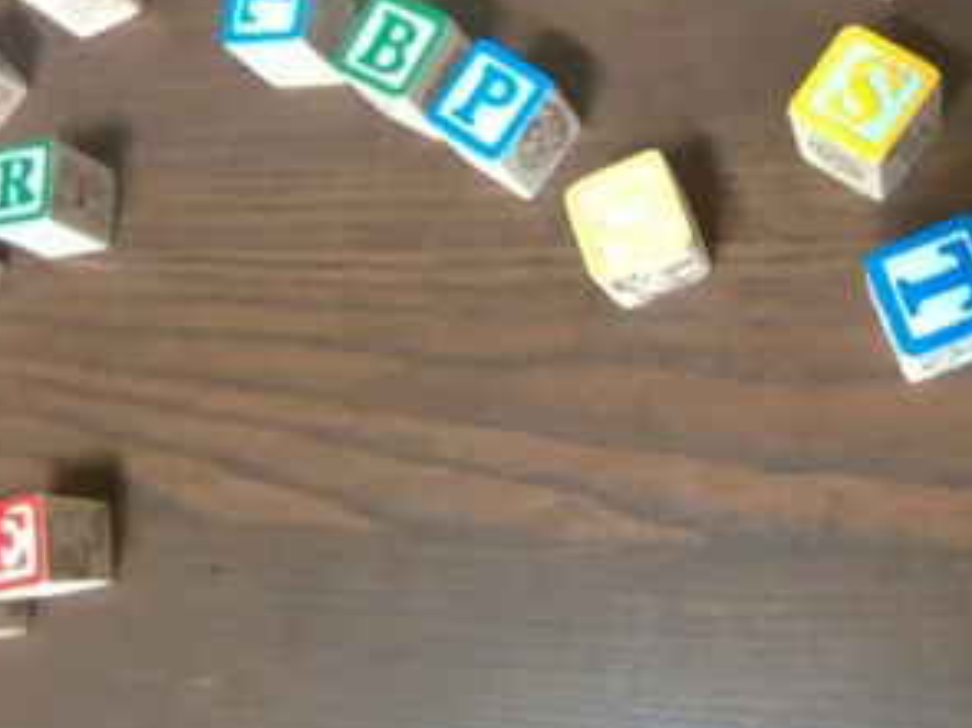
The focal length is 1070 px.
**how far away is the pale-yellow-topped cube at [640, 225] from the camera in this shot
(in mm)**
approx. 293 mm

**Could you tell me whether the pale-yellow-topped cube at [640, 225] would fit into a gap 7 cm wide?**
yes

